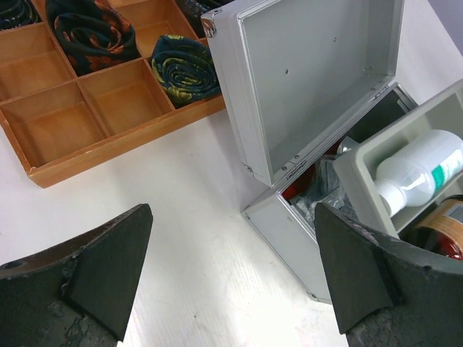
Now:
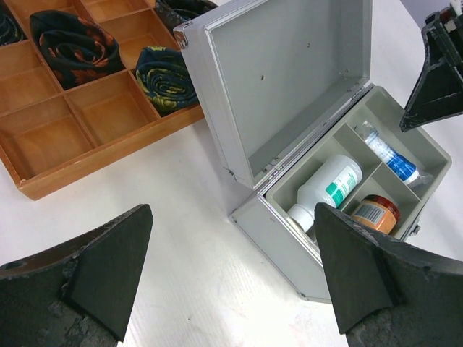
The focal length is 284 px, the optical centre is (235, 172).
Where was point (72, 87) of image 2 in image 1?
[86, 74]
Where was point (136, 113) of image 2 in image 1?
[149, 103]
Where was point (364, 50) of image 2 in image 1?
[391, 48]
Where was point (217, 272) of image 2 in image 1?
[226, 271]
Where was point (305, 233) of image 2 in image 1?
hidden
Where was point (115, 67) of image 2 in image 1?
[130, 55]
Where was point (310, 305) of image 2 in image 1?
[318, 308]
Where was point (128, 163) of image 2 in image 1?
[139, 154]
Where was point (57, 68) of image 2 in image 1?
[71, 53]
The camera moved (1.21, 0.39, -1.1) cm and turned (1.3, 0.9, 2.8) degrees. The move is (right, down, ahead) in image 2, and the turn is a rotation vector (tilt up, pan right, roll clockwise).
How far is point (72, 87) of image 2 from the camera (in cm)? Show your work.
Same point in image 1: (86, 74)
Lens distortion: small
Corrected for the turn = (86, 74) rotated by (-1.3, -0.9, -2.8) degrees = (77, 88)
Parallax in x = 77 - 72 = 5 px, too small to triangulate
Depth ≈ 35.3 cm
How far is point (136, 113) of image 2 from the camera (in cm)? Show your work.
Same point in image 1: (149, 103)
Lens distortion: small
Corrected for the turn = (149, 103) rotated by (-1.3, -0.9, -2.8) degrees = (141, 114)
Parallax in x = 141 - 136 = 5 px, too small to triangulate
Depth ≈ 40.0 cm
